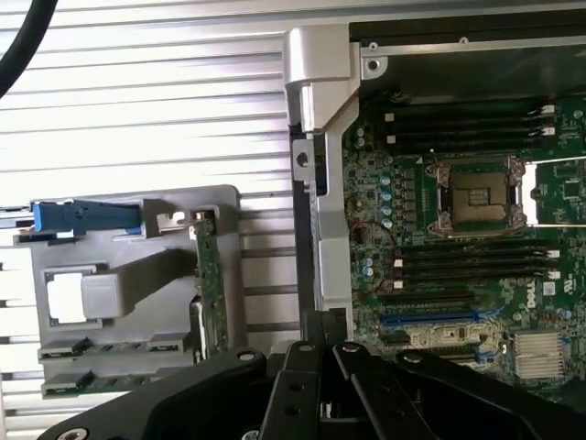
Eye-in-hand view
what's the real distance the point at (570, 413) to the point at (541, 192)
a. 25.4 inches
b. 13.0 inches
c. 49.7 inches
b

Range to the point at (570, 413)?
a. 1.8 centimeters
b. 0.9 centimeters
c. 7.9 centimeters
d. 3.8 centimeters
c

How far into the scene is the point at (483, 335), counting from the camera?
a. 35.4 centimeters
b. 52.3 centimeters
a

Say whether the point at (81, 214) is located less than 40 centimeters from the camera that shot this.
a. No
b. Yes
b

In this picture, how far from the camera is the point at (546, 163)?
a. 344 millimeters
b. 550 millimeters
a

